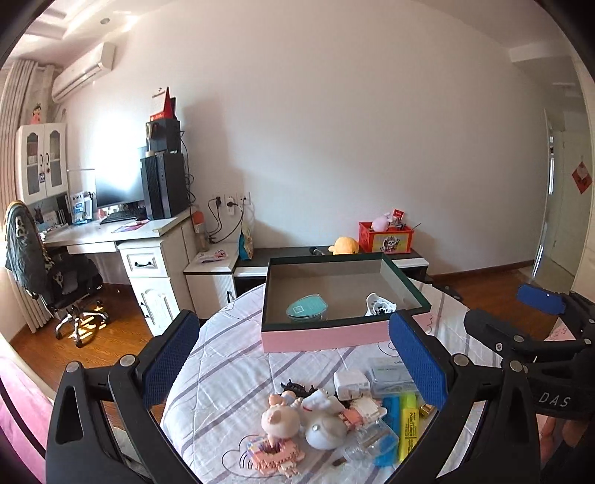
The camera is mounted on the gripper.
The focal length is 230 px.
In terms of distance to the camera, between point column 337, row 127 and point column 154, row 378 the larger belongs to point column 337, row 127.
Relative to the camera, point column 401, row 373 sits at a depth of 24.5cm.
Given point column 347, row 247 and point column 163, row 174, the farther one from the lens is point column 347, row 247.
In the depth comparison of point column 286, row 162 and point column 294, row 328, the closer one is point column 294, row 328.
